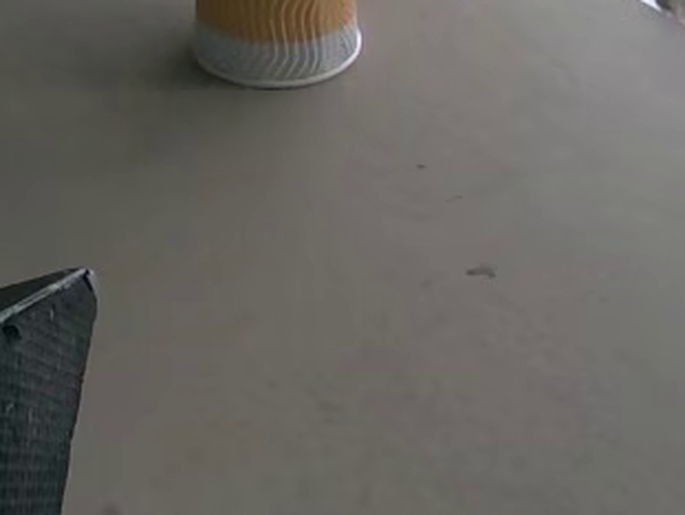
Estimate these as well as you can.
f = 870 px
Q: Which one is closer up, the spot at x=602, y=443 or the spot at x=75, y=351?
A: the spot at x=75, y=351
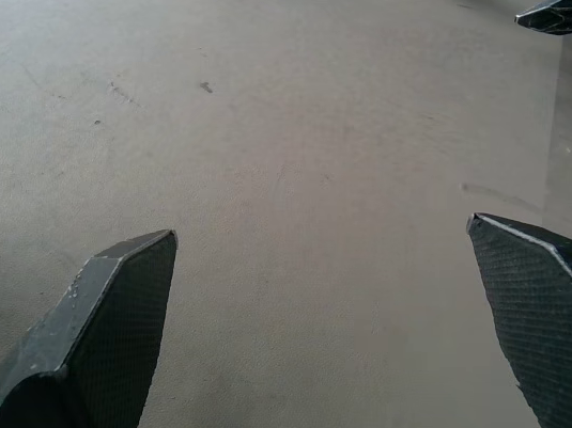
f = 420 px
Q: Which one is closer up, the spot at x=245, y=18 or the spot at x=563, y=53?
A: the spot at x=245, y=18
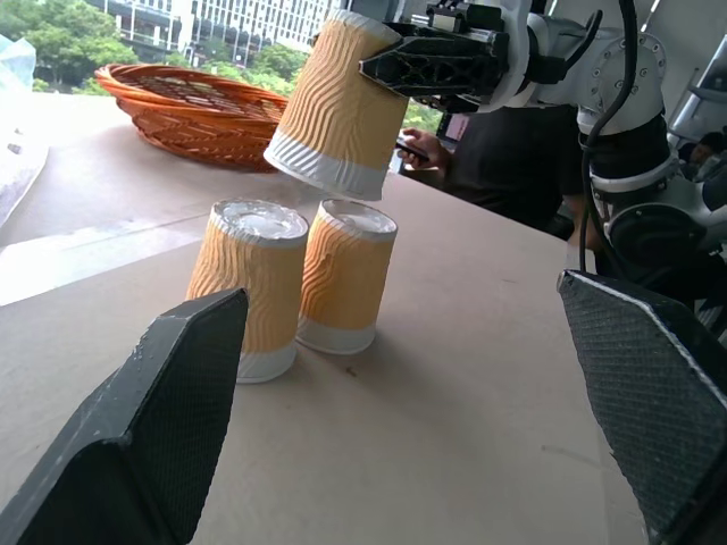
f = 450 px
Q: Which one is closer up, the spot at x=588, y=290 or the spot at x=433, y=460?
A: the spot at x=588, y=290
